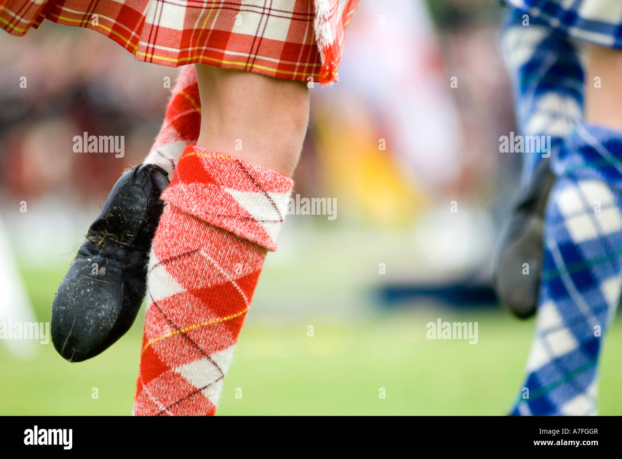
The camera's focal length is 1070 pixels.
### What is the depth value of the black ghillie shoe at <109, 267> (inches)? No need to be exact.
43 inches

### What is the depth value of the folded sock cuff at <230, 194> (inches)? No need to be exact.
40 inches

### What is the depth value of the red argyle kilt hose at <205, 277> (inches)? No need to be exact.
41 inches

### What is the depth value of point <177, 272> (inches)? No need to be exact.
41 inches

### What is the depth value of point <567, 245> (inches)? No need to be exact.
53 inches

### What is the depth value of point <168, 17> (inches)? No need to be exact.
40 inches

